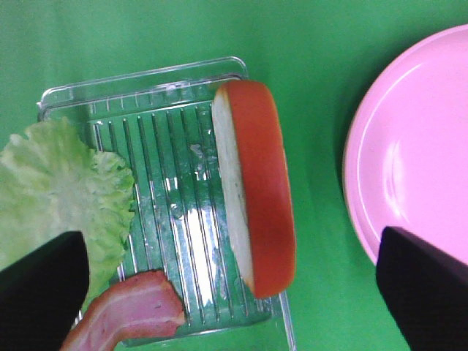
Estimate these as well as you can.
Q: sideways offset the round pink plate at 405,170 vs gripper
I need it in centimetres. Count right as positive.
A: 13.0
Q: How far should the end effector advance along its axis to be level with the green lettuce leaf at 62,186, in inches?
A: 4.3
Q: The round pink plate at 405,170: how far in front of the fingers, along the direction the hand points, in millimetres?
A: 146
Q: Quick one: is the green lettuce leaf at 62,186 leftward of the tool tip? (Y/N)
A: Y
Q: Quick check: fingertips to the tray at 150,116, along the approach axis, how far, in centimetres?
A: 16.7
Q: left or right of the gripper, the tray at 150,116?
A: left
